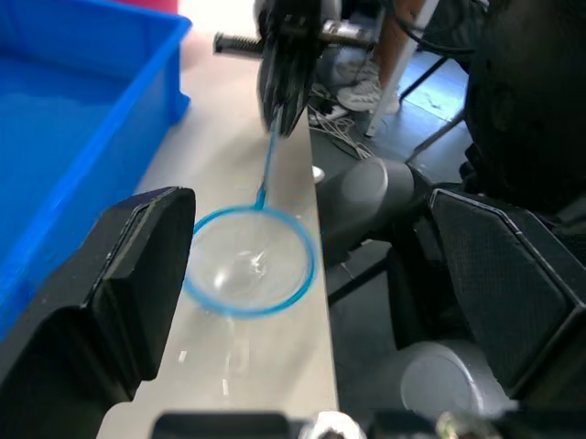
camera-to-spot at pixel (x=424, y=363) distance (cm) ... 30.7
camera-to-spot at pixel (x=393, y=195) distance (cm) ... 42.3
camera-to-spot at pixel (x=132, y=243) distance (cm) ... 6.2
